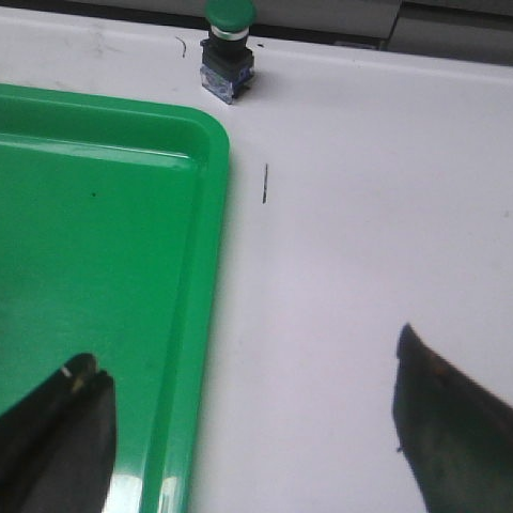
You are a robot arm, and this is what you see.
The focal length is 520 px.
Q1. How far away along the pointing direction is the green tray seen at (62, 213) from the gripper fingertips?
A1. 256 mm.

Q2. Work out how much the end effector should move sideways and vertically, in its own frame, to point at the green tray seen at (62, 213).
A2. Left 130 mm and down 39 mm.

